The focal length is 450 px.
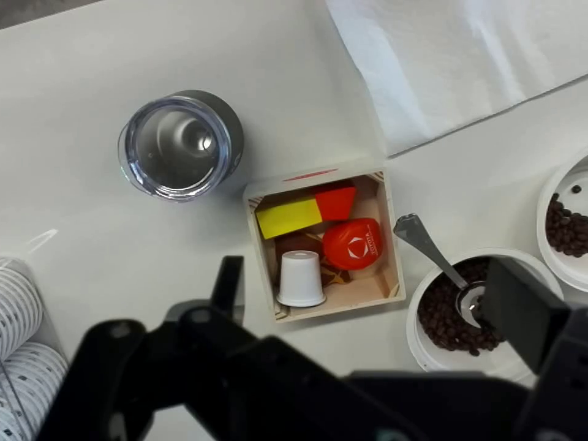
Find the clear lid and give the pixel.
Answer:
[177, 150]

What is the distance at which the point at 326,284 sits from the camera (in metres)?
0.47

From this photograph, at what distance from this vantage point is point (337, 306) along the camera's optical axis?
0.44 meters

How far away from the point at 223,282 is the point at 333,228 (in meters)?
0.31

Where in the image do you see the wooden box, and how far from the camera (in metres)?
(355, 290), 0.456 metres

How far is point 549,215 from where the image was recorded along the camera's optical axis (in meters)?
0.46

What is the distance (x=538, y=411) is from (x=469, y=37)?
0.42 metres

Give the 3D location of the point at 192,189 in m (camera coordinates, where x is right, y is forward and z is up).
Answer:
(-0.076, 0.334, 0.023)

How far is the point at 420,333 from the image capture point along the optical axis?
0.46 metres

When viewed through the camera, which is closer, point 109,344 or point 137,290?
point 109,344

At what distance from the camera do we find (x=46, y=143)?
44.1cm

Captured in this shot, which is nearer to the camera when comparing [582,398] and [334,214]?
[582,398]

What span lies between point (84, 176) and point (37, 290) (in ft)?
0.47

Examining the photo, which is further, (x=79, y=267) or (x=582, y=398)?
(x=79, y=267)

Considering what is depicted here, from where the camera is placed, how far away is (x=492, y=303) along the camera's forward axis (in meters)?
0.16

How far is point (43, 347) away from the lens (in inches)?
19.28

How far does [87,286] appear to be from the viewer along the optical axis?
0.48m

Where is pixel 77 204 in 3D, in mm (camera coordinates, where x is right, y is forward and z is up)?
(-225, 459, 16)

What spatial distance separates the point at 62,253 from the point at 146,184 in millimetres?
210
